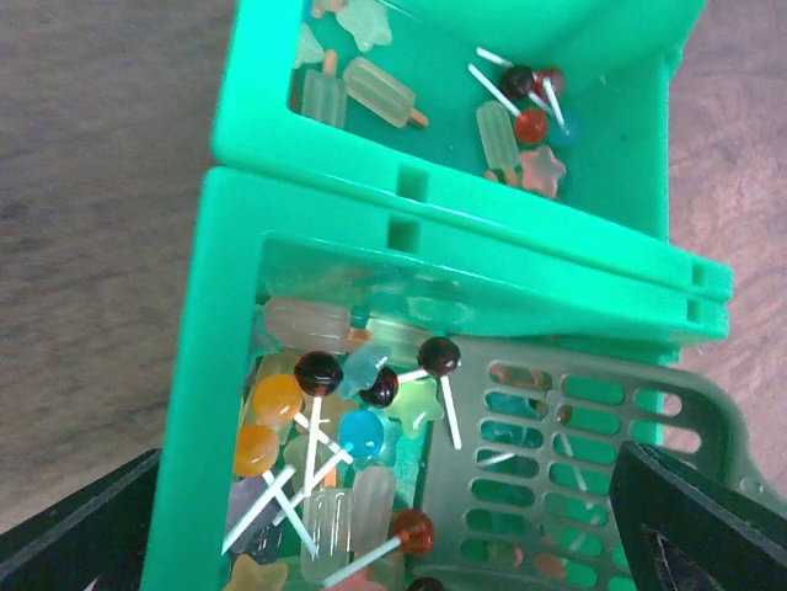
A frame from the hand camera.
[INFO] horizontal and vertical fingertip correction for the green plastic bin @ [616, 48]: right: 8.9cm; up: 8.3cm
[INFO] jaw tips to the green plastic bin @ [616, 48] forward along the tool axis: 14.9cm
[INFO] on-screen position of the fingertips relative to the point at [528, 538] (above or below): above
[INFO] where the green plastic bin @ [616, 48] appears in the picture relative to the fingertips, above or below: above
